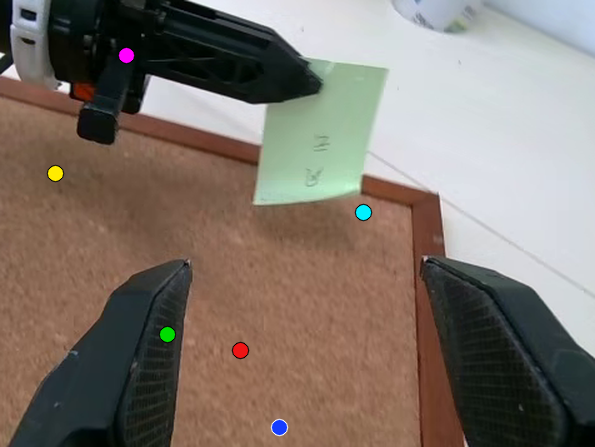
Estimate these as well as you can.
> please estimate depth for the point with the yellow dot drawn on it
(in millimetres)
245 mm
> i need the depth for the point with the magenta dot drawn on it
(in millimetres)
181 mm
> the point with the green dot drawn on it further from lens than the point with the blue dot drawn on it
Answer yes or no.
no
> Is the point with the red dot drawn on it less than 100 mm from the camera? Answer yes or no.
no
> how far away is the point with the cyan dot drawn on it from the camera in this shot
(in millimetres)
284 mm
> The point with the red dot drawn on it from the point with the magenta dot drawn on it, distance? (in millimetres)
125 mm
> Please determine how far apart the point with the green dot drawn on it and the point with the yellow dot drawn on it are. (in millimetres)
200 mm
